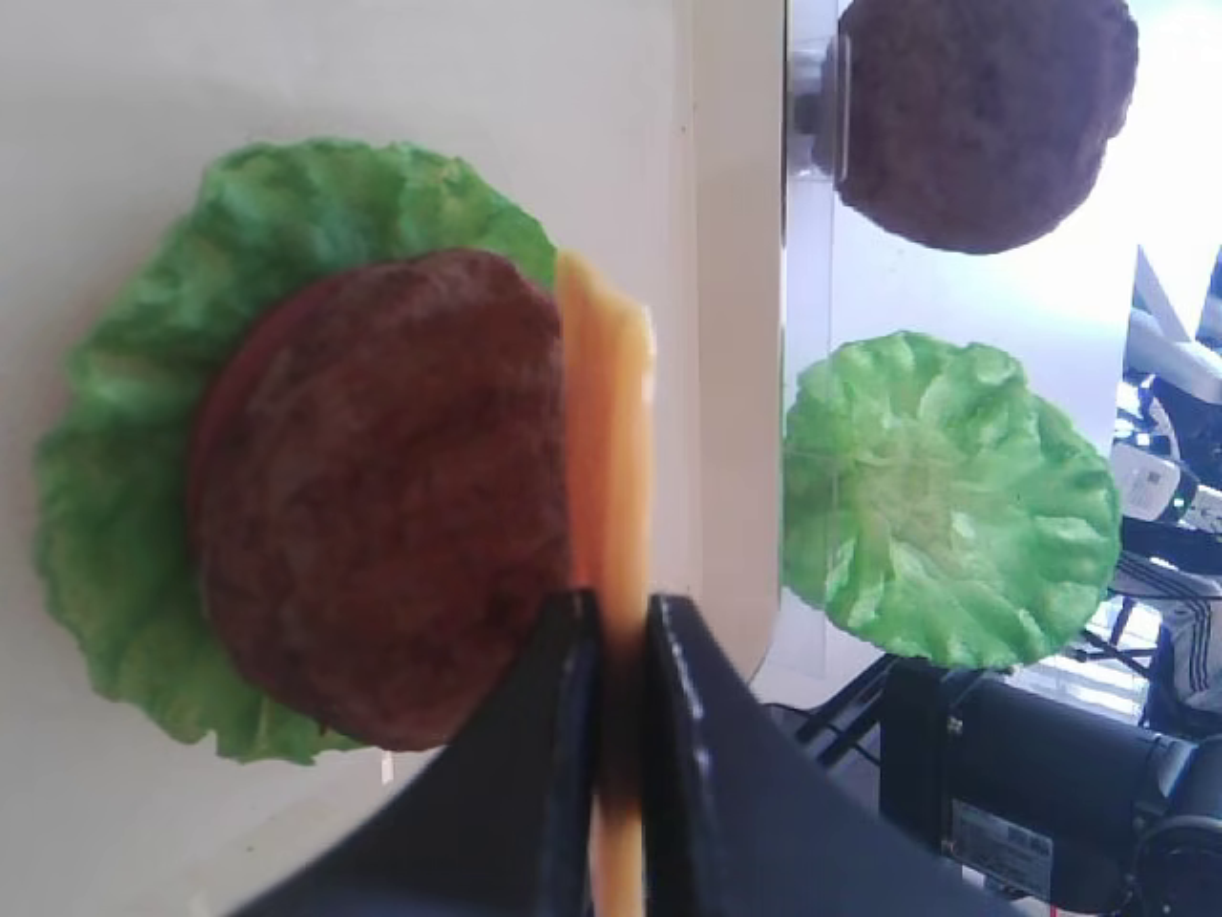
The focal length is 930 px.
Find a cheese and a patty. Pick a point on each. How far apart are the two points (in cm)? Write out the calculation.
Cheese: pixel (625, 467), depth ≈ 10.2 cm
Patty: pixel (379, 516), depth ≈ 15.7 cm
Difference in the image plane ≈ 4.2 cm
Depth difference = 15.7 - 10.2 = 5.5 cm
Straight-line distance = √(difference in the image plane² + depth difference²) = √(4.2² + 5.5²) = 6.9 cm
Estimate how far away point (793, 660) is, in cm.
32.5
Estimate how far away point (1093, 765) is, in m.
0.435
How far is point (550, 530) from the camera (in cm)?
18.9
